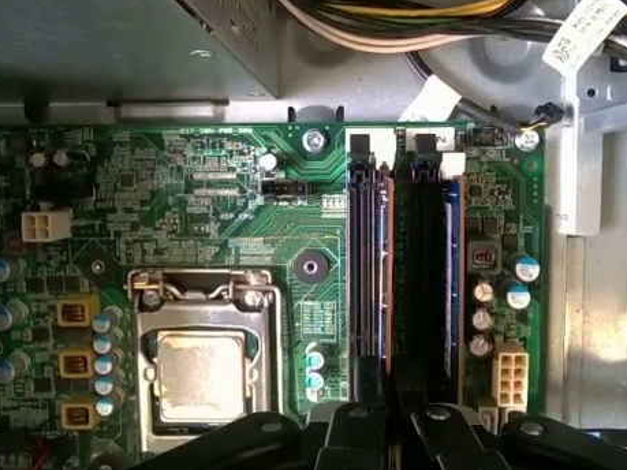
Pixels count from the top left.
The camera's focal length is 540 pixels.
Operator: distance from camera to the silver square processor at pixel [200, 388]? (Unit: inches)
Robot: Approximately 7.4 inches
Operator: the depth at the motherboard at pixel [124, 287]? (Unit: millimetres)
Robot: Approximately 188 millimetres
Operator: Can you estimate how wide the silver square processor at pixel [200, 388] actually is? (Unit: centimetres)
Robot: Approximately 3.0 centimetres
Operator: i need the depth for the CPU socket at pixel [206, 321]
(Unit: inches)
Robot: Approximately 7.3 inches
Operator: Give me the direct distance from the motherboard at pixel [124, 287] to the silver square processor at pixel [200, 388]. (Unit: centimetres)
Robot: Approximately 4.4 centimetres
